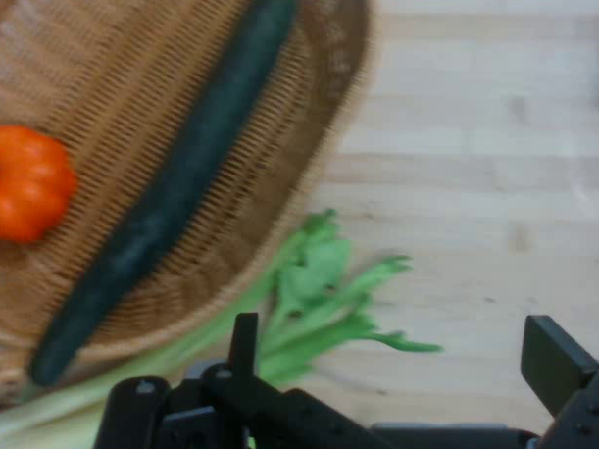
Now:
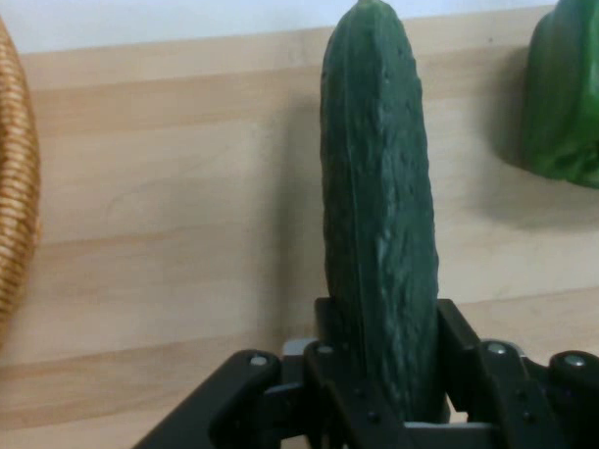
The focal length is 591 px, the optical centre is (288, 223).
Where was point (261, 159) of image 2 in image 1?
[472, 64]
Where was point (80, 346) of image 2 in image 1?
[363, 148]
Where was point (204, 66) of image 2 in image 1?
[443, 10]
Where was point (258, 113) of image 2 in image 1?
[473, 39]
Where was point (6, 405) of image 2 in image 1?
[324, 170]
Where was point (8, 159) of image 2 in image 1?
[375, 26]
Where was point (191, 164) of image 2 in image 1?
[431, 63]
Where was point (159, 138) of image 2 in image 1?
[413, 47]
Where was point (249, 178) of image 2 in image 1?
[464, 74]
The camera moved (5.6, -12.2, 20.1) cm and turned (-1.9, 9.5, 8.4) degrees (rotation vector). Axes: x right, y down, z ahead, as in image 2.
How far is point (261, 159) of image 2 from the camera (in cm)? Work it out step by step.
Match in image 1: (472, 64)
Lens distortion: small
Without the rotation = (472, 64) rotated by (1.9, -9.5, -8.4) degrees = (345, 31)
Shift in y = 31 - 159 = -128 px
Pixels from centre = 31 - 223 = -192 px
Depth = (focal length × move down - pixels from centre × move ahead) / shift = (591 × (-12.2) - (-192) × 20.1) / (-128) = (-7210.2 - (-3859.2)) / (-128) = -3351 / (-128) = 26.2 cm
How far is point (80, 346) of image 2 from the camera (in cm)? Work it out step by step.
Match in image 1: (363, 148)
Lens distortion: small
Without the rotation = (363, 148) rotated by (1.9, -9.5, -8.4) degrees = (252, 126)
Shift in y = 126 - 346 = -220 px
Pixels from centre = 126 - 223 = -97 px
Depth = (focal length × move down - pixels from centre × move ahead) / shift = (591 × (-12.2) - (-97) × 20.1) / (-220) = (-7210.2 - (-1949.7)) / (-220) = -5260.5 / (-220) = 23.9 cm
